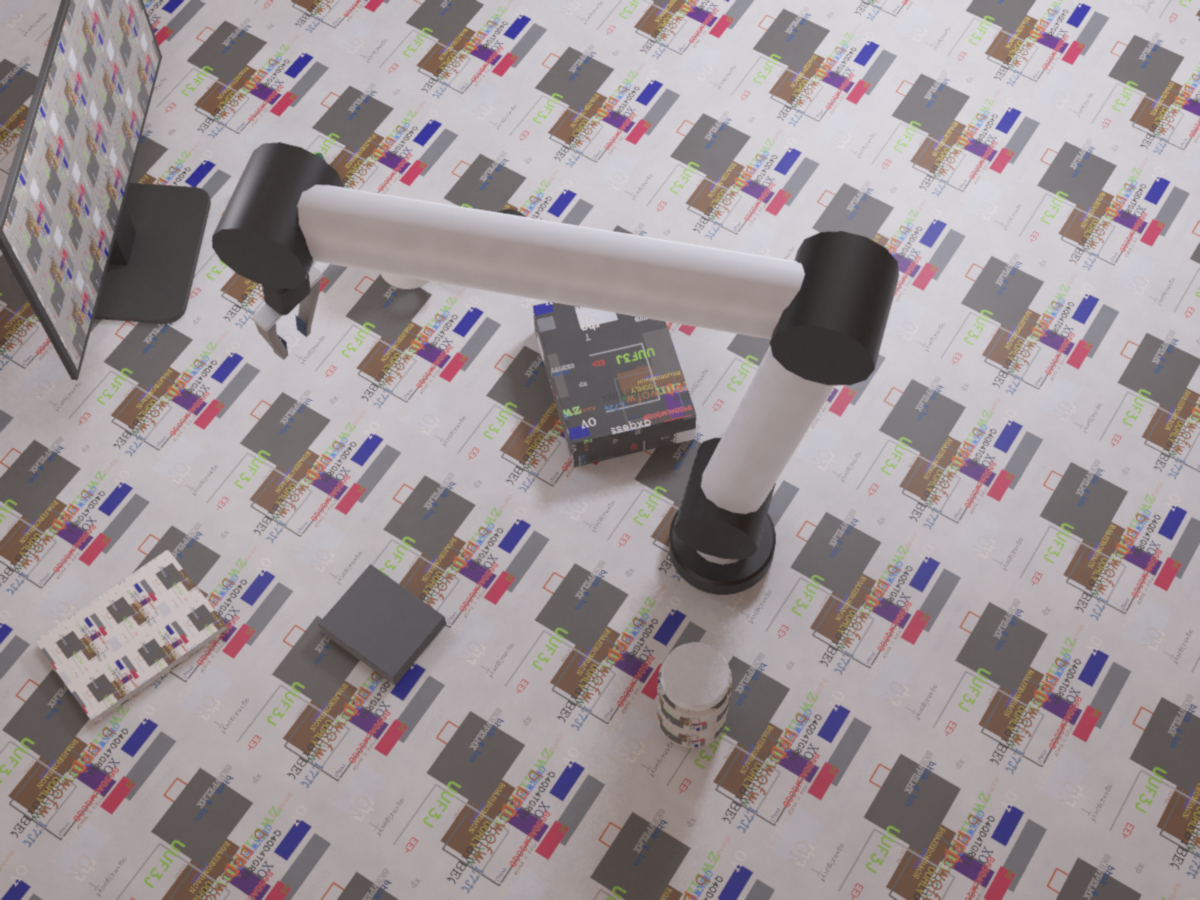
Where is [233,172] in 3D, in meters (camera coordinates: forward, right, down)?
(2.486, -0.512, -0.387)

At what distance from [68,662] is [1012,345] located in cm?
125.9

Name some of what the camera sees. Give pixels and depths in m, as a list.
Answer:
- box [382,624]: 2.139 m

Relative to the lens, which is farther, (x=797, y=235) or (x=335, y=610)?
(x=797, y=235)

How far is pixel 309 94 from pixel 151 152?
237 millimetres

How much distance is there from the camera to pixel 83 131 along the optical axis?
2.170 m

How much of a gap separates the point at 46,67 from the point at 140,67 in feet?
1.094

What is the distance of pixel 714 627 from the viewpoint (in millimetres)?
2160

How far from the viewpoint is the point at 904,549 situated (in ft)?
7.234

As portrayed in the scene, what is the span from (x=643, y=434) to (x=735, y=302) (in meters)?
0.589

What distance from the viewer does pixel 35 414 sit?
7.575 feet

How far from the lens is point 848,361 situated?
164.8 cm

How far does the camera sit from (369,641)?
83.81 inches

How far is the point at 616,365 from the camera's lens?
225.8cm

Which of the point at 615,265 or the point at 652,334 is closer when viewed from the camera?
the point at 615,265

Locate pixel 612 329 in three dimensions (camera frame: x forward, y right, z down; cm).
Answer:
(228.3, 1.6, -15.5)

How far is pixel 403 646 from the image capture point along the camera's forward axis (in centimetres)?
212.5
